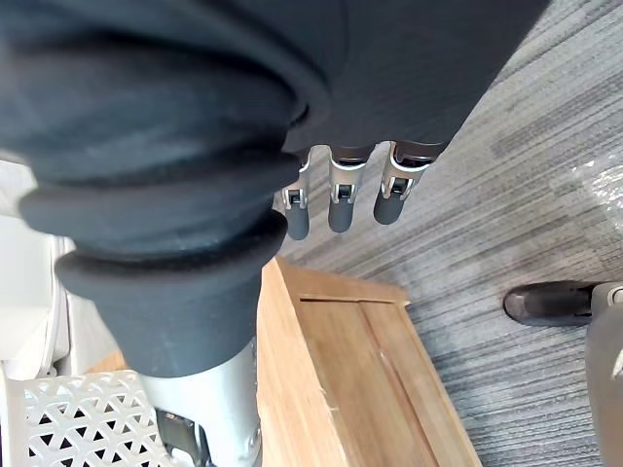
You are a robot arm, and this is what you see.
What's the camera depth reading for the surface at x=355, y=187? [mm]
161 millimeters
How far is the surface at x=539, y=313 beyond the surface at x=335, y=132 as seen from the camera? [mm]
378 millimeters
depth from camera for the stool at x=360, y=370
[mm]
274 millimeters
